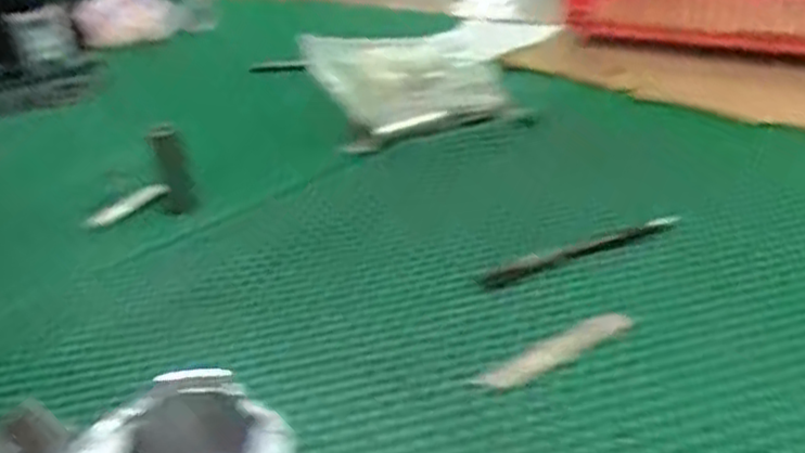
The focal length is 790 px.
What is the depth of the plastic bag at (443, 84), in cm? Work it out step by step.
Edge pixels: (300, 51), (559, 30)
True size ~ 27.4 cm
Size in the image = sqrt((559 - 300)**2 + (51 - 30)**2) = 260 px
Distance = focal length * true size / size in the image = 790 * 27.4 / 260 = 83.3 cm
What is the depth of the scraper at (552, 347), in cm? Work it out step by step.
Edge pixels: (485, 387), (628, 316)
True size ~ 9.4 cm
Size in the image = sqrt((628 - 485)**2 + (387 - 316)**2) = 160 px
Distance = focal length * true size / size in the image = 790 * 9.4 / 160 = 46.4 cm
